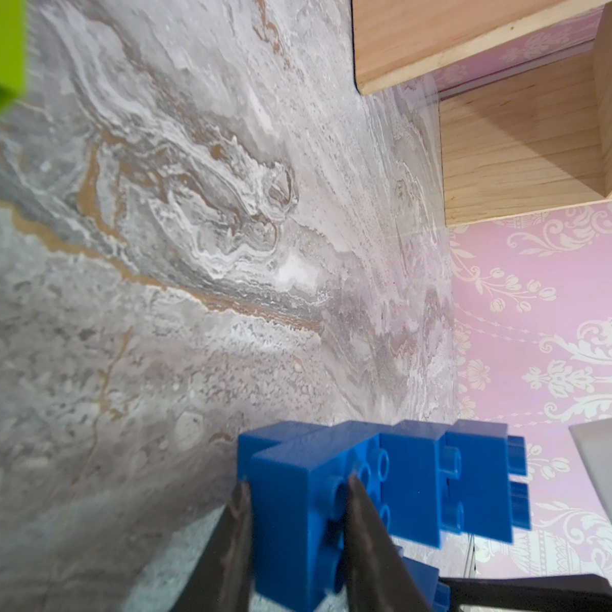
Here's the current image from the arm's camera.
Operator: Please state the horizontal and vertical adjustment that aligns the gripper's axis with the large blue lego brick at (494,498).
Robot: right: 65 millimeters, then down: 20 millimeters
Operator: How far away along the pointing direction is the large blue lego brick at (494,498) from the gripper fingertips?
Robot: 12 millimeters
